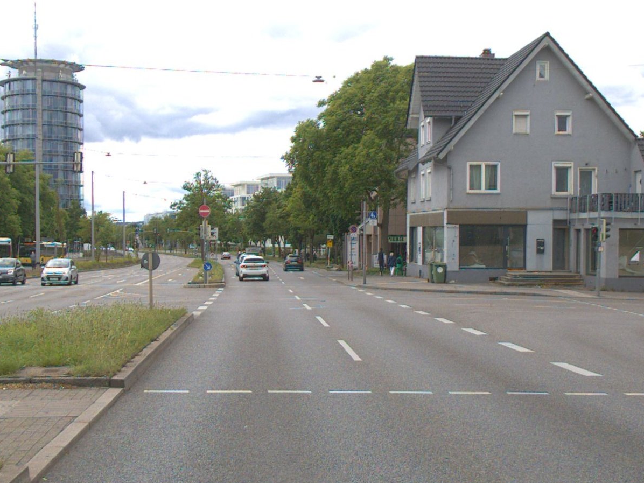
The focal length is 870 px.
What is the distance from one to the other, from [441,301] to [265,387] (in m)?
21.1

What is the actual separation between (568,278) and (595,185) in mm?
5190

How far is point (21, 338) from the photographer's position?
11715 millimetres

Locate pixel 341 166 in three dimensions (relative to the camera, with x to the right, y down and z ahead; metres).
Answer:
(1.32, -4.88, 59.96)

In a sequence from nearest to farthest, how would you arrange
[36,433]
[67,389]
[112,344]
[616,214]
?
1. [36,433]
2. [67,389]
3. [112,344]
4. [616,214]

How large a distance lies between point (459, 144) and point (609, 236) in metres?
8.59

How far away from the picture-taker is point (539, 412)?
29.0ft

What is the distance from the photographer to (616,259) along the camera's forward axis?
40.6 meters

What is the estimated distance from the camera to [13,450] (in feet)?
21.4

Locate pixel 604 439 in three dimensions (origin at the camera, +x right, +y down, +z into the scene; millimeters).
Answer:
(2442, 1634, 7603)

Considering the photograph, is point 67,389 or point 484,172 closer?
point 67,389

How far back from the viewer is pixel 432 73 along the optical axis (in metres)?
48.8

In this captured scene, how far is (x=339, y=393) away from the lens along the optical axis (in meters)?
9.75

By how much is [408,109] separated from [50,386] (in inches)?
2012

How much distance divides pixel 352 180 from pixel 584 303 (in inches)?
1102

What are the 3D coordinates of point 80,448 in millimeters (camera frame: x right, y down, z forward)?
(-1929, 1577, 6851)

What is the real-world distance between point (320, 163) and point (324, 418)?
53.5 metres

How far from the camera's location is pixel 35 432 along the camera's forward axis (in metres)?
7.15

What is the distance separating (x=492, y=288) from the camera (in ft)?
128

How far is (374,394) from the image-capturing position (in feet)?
32.4

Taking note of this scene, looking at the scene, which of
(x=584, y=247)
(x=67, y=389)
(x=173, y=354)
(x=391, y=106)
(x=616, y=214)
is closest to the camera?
(x=67, y=389)

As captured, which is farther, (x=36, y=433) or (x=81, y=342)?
(x=81, y=342)

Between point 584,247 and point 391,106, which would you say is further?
point 391,106
